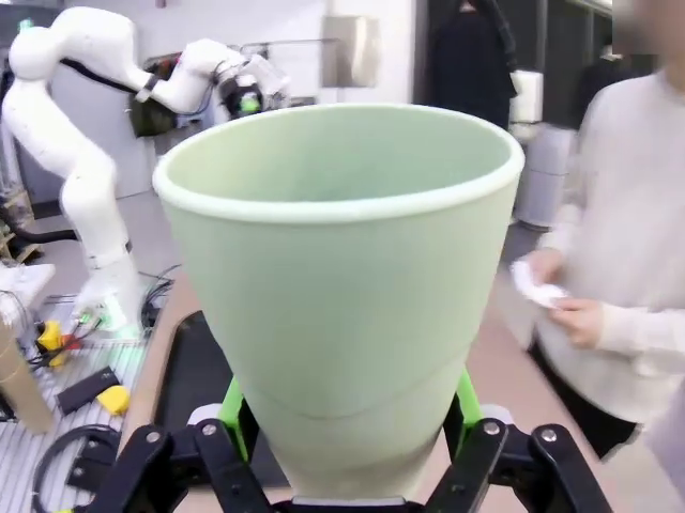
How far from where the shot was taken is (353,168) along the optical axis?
0.384 ft

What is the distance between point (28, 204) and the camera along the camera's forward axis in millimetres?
2661

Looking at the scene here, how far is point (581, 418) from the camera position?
616 millimetres

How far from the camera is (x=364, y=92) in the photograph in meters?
3.839

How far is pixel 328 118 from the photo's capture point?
112mm

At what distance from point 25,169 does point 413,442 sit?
5198mm

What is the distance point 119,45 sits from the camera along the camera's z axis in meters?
0.622

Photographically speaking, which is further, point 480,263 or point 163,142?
point 163,142

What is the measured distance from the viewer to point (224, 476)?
0.268 ft

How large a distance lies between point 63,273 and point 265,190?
313.9 centimetres

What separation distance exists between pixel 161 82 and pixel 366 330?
925 mm

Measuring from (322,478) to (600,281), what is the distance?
2.005ft

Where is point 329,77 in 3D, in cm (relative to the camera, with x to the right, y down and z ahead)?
(-16.1, -200.4, 368.7)

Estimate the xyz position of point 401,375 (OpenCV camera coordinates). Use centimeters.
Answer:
(1.2, 2.2, 7.9)

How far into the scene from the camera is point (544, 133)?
252.4 cm

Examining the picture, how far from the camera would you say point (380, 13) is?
11.161ft

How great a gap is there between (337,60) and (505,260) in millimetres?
2647

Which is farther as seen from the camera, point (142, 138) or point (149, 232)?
point (142, 138)

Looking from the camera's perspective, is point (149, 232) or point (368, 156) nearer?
point (368, 156)

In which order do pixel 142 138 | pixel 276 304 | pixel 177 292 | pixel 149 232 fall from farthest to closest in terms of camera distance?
pixel 142 138 → pixel 149 232 → pixel 177 292 → pixel 276 304

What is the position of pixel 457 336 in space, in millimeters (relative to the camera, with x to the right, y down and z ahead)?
(24, 14, 80)

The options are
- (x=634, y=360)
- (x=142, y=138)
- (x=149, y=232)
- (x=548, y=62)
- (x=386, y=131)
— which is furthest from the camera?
(x=548, y=62)

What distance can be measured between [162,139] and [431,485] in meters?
4.127
